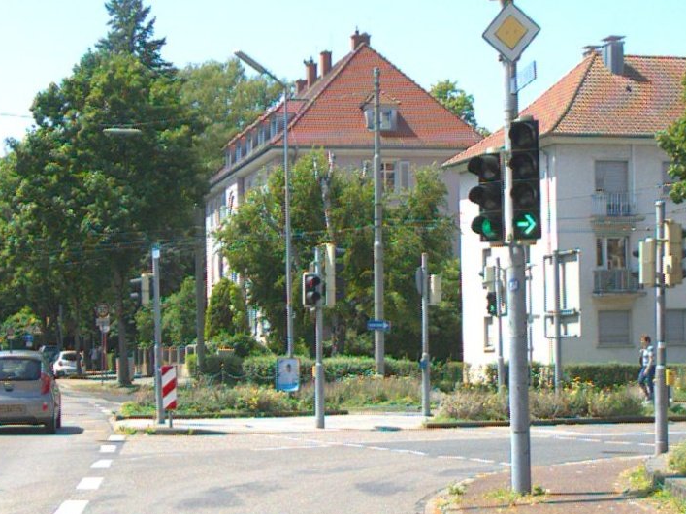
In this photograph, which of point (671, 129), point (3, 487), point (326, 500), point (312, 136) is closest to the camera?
point (326, 500)

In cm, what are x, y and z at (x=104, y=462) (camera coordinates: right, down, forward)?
(-313, 256, 2034)

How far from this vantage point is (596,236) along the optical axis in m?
64.0

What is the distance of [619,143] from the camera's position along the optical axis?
64.6 meters

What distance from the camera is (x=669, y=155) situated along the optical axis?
5437cm

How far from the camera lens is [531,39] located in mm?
15108

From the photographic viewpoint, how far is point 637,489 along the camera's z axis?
14801 millimetres

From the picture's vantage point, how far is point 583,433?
26753 mm

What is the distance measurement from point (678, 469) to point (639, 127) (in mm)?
51558

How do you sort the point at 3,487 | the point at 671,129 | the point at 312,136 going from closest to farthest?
the point at 3,487 < the point at 671,129 < the point at 312,136

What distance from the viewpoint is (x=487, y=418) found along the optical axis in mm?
31051

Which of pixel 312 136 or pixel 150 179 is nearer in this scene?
pixel 150 179

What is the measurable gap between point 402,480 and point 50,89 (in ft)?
160

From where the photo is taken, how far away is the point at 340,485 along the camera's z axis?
55.5ft

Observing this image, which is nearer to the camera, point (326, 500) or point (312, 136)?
point (326, 500)

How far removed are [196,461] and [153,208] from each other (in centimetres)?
4572

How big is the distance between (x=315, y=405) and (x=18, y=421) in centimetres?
935

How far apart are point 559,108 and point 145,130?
17.1 meters

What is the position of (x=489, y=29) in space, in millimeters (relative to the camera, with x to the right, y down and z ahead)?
(1399, -2066, 15184)

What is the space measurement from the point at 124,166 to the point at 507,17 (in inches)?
2011

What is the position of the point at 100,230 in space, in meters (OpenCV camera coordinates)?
(-9.53, -0.99, 61.54)

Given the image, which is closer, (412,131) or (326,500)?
(326,500)

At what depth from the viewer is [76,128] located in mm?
63558
